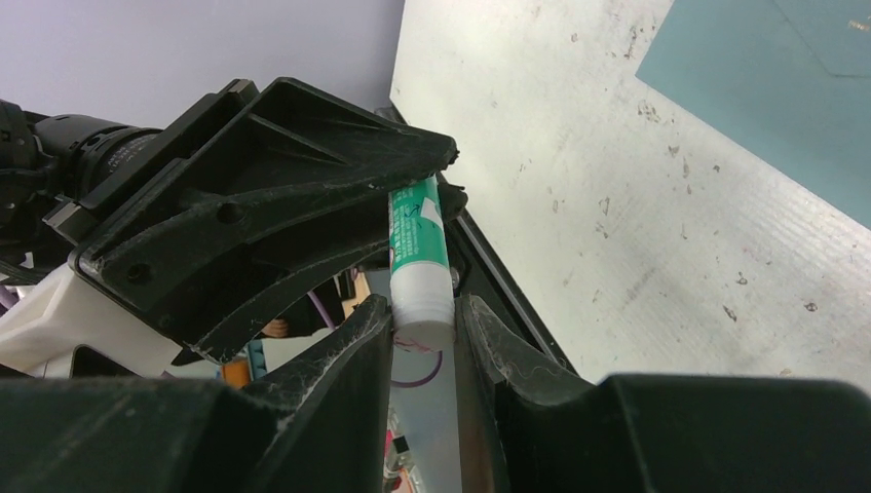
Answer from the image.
Input: Looking at the glue tube, how wide is it?
Output: Just about 18 millimetres.
Input: what depth is the glue tube at
Output: The depth is 133 millimetres.
Input: Not the pixel distance, the real one: how far is the envelope @ (760,62) from the glue tube @ (421,292)?
Output: Close to 251 millimetres.
